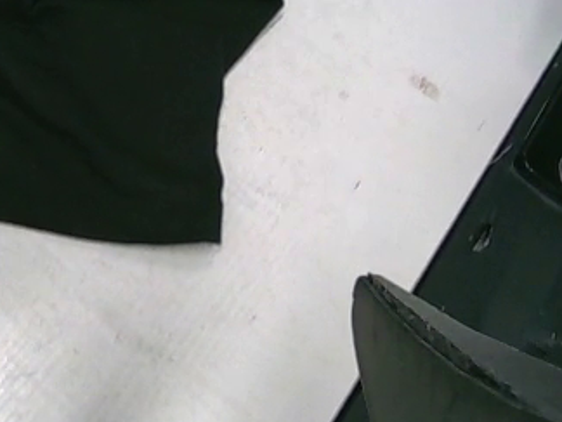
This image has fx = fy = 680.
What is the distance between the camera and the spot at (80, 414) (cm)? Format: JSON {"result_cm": 30}
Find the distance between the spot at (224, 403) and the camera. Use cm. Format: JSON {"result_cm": 32}
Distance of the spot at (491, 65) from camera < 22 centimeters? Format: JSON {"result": false}
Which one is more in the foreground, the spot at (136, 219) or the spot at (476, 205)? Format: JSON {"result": "spot at (136, 219)"}
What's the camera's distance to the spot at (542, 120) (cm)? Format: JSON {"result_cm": 44}
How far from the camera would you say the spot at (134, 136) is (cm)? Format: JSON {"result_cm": 35}
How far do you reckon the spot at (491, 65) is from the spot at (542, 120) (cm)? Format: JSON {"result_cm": 5}
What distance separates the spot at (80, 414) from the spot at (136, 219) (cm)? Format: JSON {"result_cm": 9}
